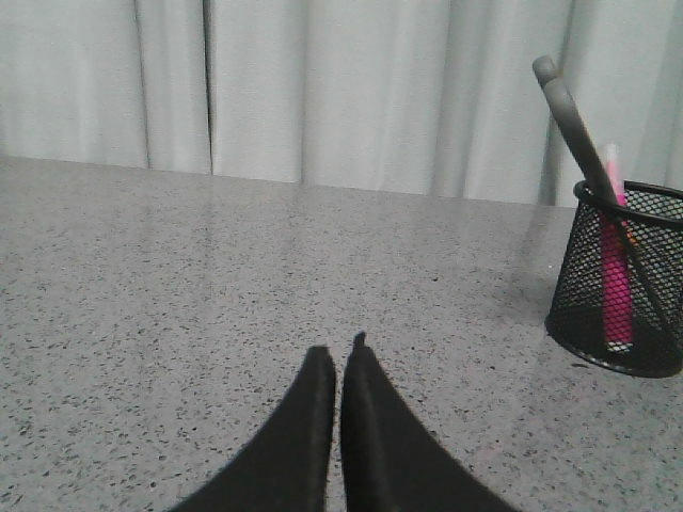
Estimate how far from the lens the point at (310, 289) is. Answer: Approximately 37.4 cm.
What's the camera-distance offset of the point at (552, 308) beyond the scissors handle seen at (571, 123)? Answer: It's 8.2 cm farther away.
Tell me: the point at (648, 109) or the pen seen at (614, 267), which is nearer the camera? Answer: the pen seen at (614, 267)
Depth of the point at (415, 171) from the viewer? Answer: About 62.4 cm from the camera.
